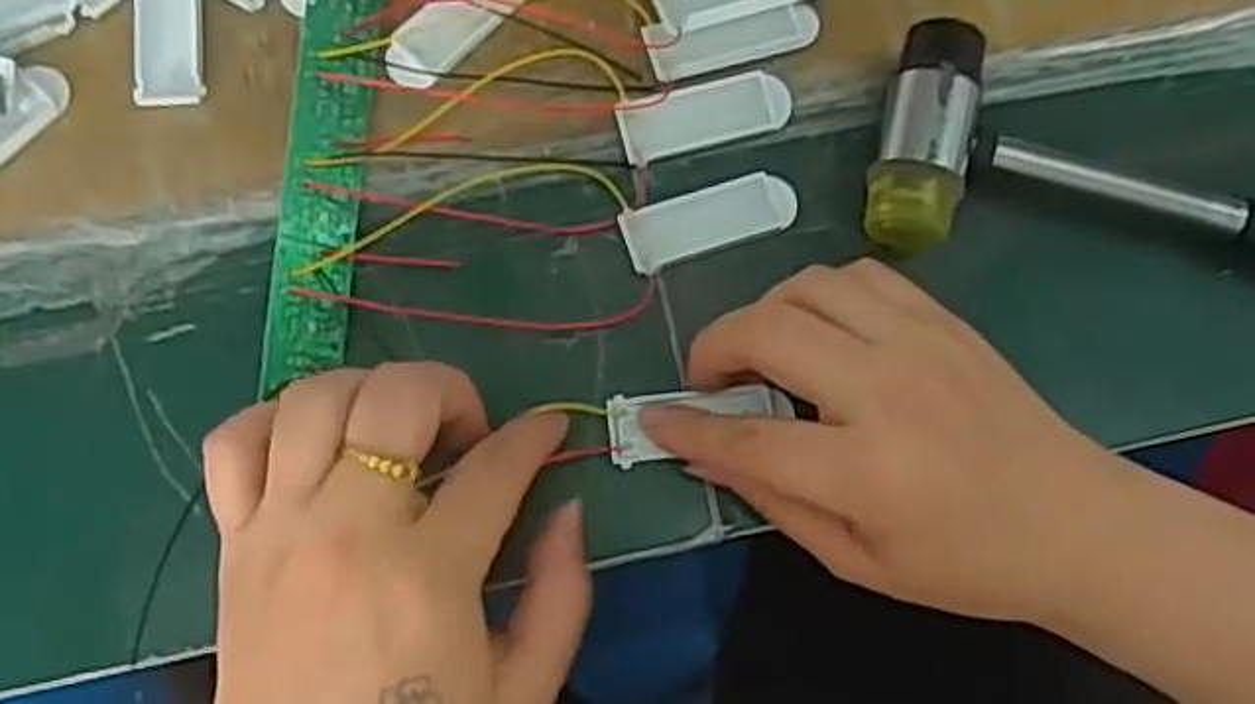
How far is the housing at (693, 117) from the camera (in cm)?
36.4
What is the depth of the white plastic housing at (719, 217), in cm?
36.0
